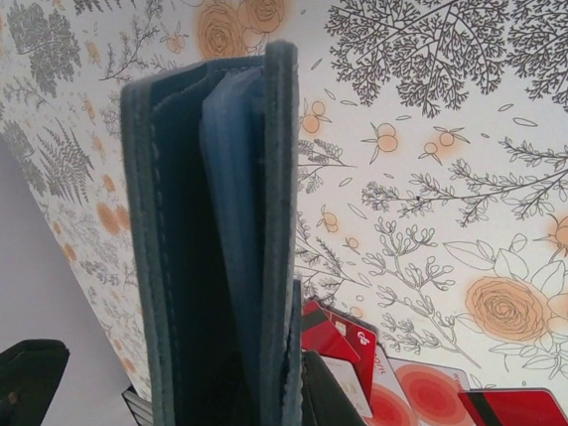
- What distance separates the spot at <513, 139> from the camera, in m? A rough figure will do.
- 0.18 metres.
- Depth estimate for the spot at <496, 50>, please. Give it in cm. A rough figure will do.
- 17 centimetres.
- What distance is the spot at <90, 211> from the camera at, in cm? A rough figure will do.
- 49 centimetres.
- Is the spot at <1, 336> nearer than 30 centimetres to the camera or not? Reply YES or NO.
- NO.
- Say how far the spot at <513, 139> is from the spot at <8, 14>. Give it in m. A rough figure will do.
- 0.47 metres.
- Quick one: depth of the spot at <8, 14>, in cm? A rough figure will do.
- 41 centimetres.
